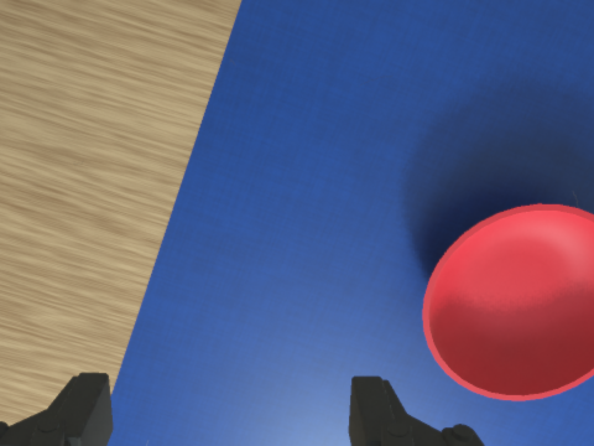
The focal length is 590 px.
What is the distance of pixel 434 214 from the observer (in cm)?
29.9

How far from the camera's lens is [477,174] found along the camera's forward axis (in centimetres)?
29.4

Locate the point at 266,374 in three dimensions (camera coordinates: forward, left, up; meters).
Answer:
(0.322, 0.017, -0.083)

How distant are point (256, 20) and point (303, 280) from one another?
0.129 metres

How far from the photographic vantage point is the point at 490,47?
276 millimetres

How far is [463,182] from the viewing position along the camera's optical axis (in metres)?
0.295

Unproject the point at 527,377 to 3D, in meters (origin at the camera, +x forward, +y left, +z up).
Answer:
(0.312, -0.118, -0.079)

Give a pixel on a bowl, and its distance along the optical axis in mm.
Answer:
[531, 301], 312 mm

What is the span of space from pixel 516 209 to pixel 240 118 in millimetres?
134

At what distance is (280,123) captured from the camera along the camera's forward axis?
0.281 metres

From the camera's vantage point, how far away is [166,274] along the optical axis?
0.302 m

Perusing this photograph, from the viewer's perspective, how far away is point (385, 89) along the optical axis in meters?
0.279

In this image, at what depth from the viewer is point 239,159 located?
28.6 centimetres

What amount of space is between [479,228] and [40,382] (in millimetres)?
243

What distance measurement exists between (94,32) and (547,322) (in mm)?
266
